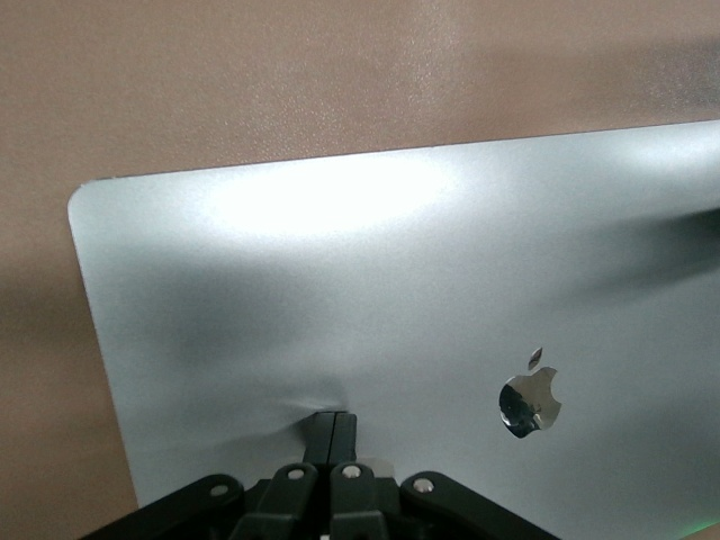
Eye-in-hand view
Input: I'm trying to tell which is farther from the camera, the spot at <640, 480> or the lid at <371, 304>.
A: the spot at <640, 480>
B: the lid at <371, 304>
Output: A
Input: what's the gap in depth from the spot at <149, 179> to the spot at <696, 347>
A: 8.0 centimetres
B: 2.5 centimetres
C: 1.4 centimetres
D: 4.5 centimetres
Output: A
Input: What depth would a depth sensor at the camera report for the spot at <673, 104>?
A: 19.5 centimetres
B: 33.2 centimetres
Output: A
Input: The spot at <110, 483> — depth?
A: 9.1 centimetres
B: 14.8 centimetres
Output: B
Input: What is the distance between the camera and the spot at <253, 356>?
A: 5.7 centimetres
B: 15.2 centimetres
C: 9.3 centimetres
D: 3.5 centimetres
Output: B
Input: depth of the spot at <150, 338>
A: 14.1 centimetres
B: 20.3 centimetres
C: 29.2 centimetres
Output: A
